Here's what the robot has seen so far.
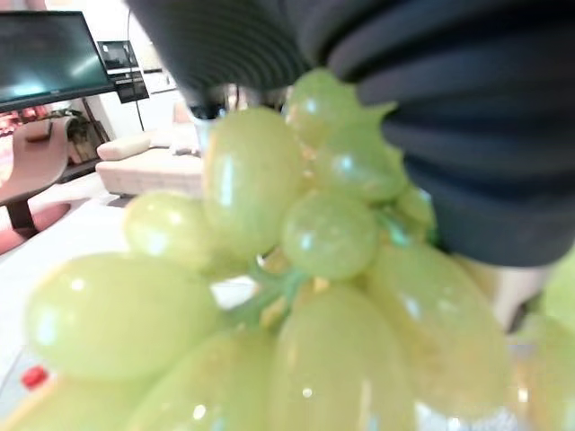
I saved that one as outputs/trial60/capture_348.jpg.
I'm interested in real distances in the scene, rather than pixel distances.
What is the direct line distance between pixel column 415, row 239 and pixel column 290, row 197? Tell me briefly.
approx 3.0 cm
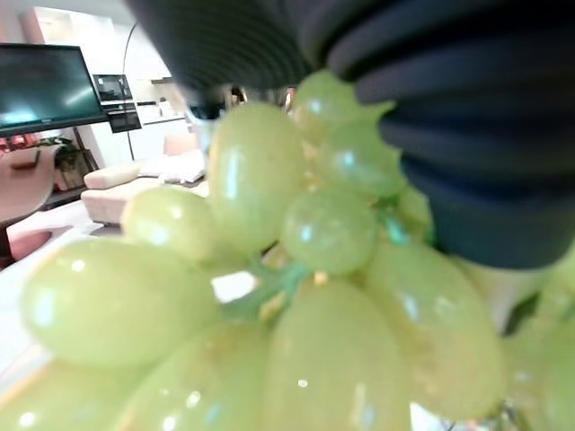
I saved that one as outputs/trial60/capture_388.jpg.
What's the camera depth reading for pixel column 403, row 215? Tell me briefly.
Its depth is about 6.2 cm.
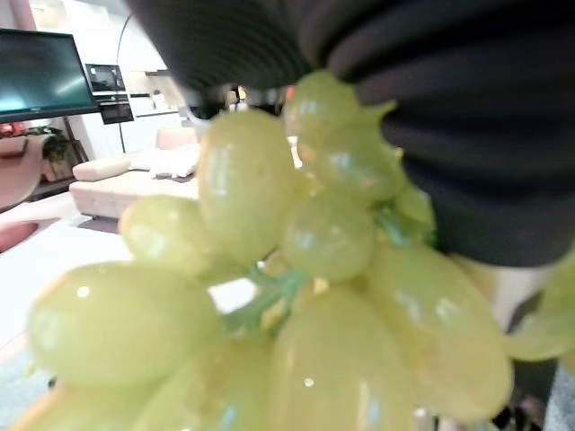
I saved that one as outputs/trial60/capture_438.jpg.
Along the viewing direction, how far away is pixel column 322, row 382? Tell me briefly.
That's 4.7 cm.
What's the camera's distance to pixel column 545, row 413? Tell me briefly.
Depth: 11.6 cm.
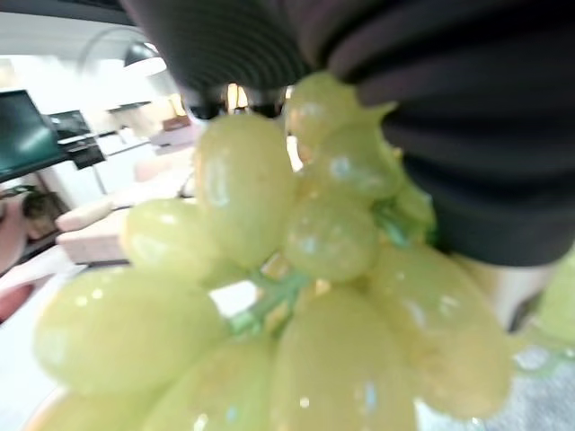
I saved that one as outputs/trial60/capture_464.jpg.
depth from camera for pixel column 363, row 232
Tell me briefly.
I'd estimate 5.6 cm.
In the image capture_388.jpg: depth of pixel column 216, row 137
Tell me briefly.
The depth is 6.2 cm.
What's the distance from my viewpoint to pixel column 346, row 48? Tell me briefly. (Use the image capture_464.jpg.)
Roughly 4.6 cm.
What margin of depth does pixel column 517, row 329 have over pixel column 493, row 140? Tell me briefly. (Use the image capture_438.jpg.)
Approximately 2.1 cm.
